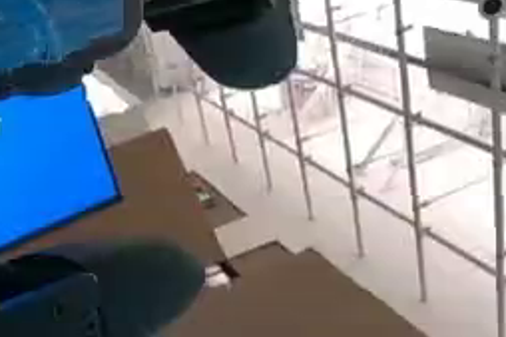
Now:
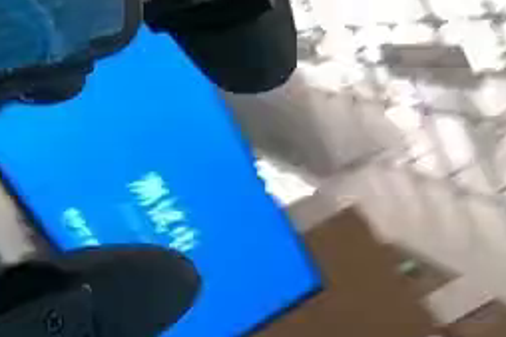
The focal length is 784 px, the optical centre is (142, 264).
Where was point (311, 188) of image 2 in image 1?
[125, 105]
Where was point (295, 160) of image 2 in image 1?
[117, 73]
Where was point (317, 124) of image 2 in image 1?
[144, 42]
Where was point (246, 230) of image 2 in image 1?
[54, 128]
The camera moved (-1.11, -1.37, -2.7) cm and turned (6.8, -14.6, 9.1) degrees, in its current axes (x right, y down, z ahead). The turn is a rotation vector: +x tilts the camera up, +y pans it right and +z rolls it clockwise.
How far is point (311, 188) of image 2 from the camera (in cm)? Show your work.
Same point in image 1: (125, 105)
Lens distortion: small
Without the rotation = (125, 105) rotated by (-6.8, 14.6, -9.1) degrees = (308, 186)
Disparity in x = 308 - 311 = -3 px, too small to triangulate
Depth ≈ 514.1 cm
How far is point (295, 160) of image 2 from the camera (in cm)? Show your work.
Same point in image 1: (117, 73)
Lens distortion: small
Without the rotation = (117, 73) rotated by (-6.8, 14.6, -9.1) degrees = (295, 157)
Disparity in y = 157 - 160 = -3 px, too small to triangulate
Depth ≈ 517.0 cm
